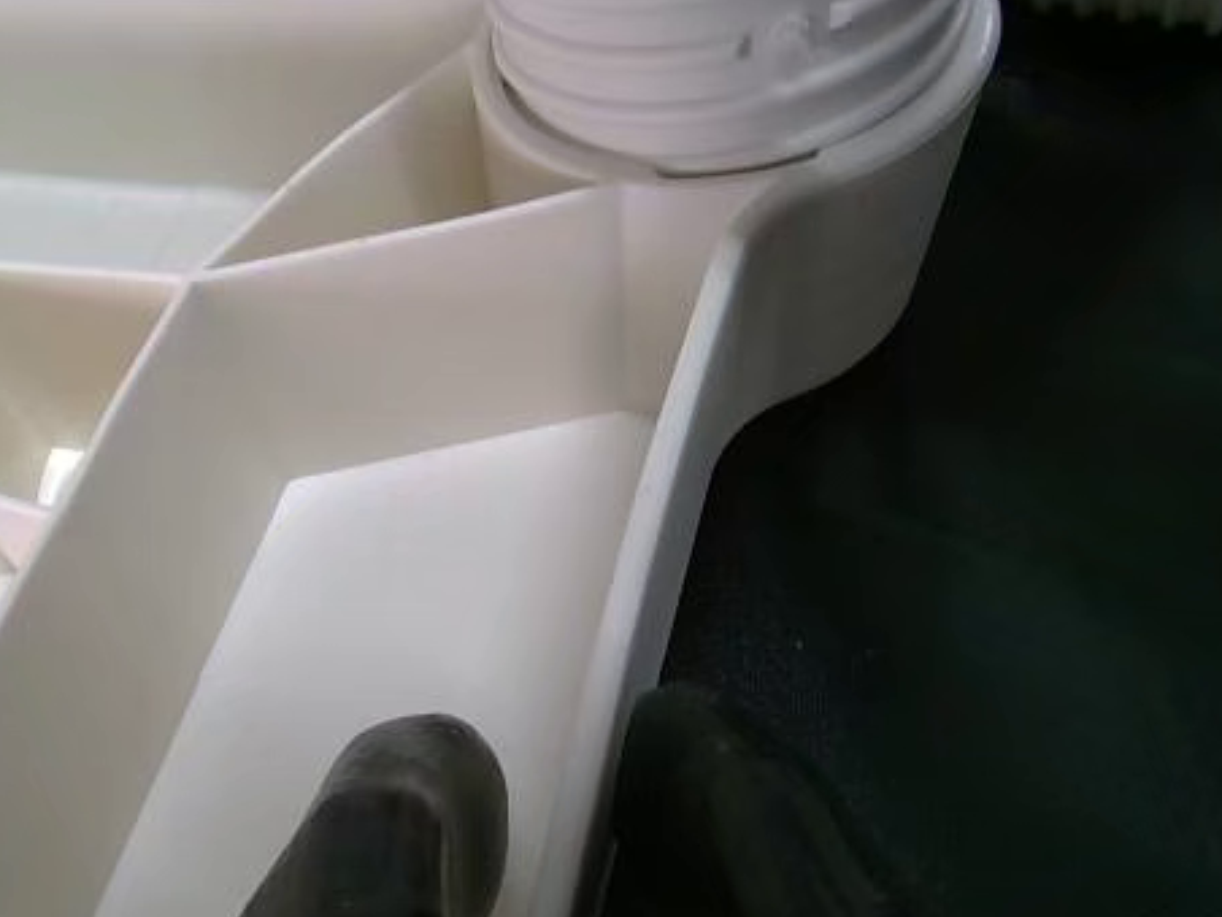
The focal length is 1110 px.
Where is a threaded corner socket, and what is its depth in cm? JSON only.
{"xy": [742, 58], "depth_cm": 10.9}
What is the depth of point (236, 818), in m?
0.139
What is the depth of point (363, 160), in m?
0.148
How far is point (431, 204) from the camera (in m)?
0.155
